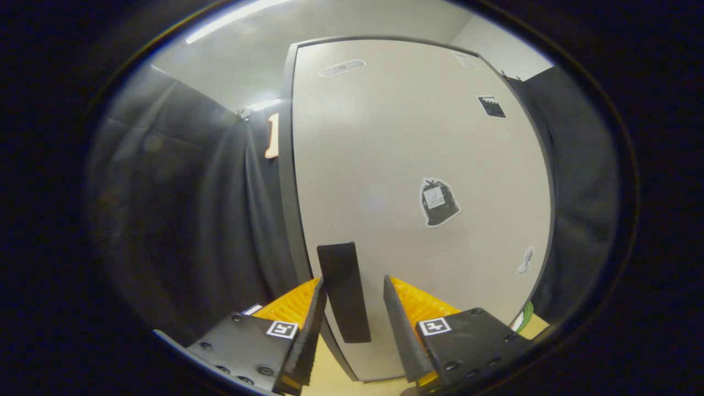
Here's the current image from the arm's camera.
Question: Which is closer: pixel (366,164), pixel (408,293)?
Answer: Pixel (408,293)

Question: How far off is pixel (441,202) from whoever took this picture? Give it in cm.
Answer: ~15.8 centimetres

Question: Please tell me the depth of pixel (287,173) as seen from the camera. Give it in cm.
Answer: ~18.3 centimetres

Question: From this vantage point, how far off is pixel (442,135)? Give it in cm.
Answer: ~15.6 centimetres

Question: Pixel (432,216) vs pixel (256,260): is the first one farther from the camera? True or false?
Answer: False

